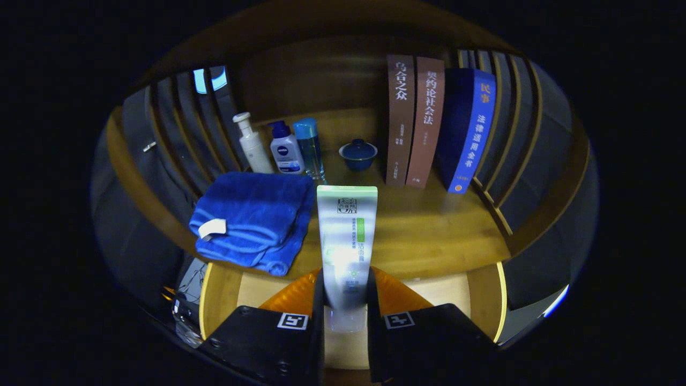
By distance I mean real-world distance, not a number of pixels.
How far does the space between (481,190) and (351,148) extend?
280 millimetres

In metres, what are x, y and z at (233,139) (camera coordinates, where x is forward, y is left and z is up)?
(0.322, 0.264, 0.162)

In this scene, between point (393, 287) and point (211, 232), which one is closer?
point (393, 287)

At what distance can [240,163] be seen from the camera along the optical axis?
35.8cm

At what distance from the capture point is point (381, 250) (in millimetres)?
227

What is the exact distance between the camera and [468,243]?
212 mm

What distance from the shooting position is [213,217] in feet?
0.659

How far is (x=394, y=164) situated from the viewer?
0.288 m

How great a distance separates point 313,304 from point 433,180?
333 millimetres

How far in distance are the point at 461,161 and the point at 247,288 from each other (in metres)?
0.509

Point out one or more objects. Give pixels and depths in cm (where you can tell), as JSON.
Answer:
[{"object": "folded towel", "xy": [252, 222], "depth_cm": 20.1}, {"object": "open drawer", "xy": [485, 300]}, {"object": "countertop", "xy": [429, 230], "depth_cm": 24.3}, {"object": "white tube", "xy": [346, 241], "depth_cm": 11.6}]

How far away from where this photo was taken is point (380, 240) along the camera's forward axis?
0.785ft

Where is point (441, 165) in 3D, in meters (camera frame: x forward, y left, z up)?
(0.320, -0.198, 0.084)

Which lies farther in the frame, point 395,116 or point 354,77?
point 354,77

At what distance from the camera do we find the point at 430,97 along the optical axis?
0.594ft

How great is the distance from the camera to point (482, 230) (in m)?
0.222

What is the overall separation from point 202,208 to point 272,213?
4.91 inches
